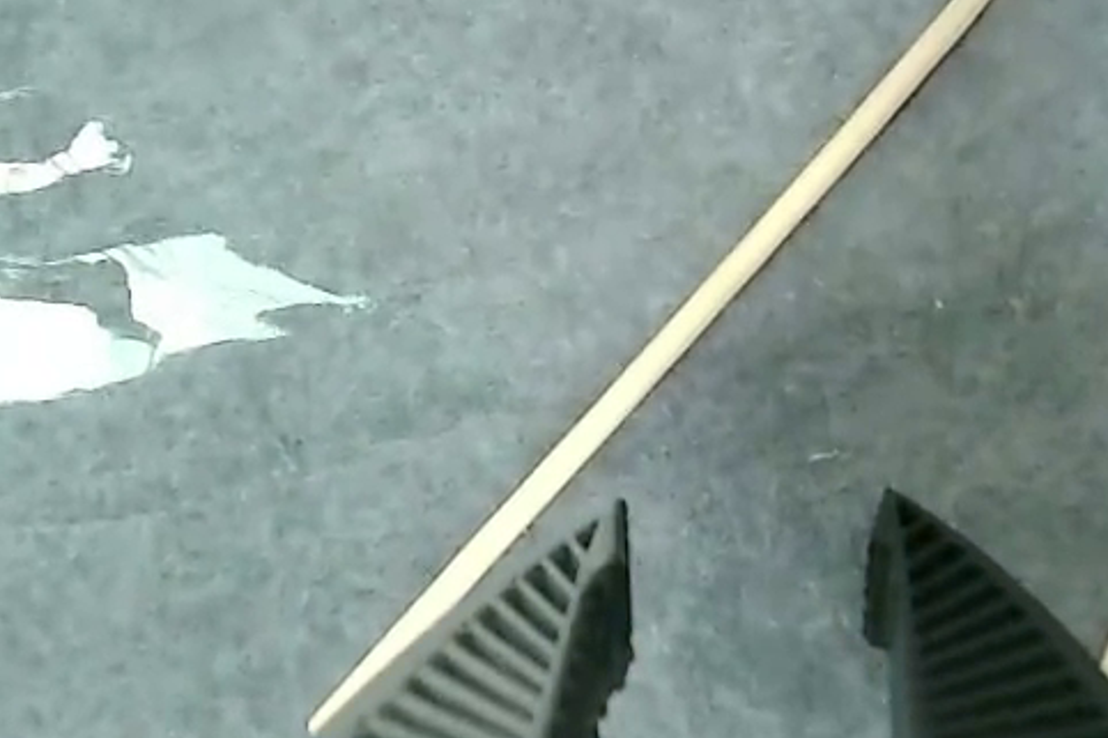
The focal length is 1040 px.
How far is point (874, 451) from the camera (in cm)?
15.9
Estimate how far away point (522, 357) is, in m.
0.160
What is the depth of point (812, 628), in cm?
15.9
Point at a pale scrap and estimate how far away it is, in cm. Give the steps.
Pixel: (191, 295)
Endpoints: (212, 233), (234, 339)
Size in the image = sqrt((234 - 212)^2 + (339 - 233)^2) = 108 px
Actual size ≈ 1.7 cm
Depth = focal length * actual size / size in the image = 1040 * 1.7 / 108 = 16.4 cm
